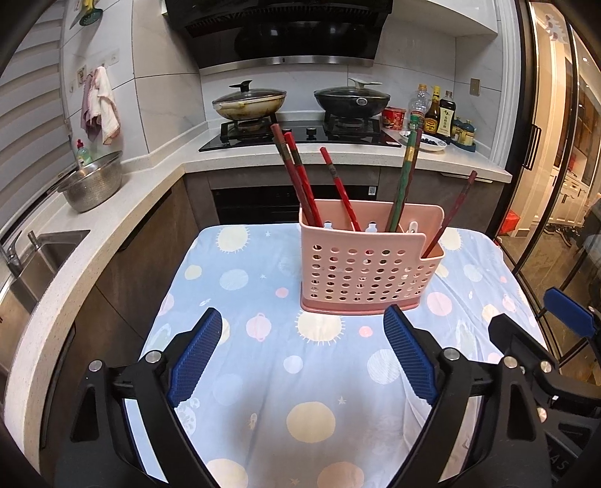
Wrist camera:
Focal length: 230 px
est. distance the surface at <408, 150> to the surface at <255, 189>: 61.5 cm
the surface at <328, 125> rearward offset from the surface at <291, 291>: 54.4 cm
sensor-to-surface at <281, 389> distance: 23.1 cm
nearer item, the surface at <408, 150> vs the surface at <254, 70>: the surface at <408, 150>
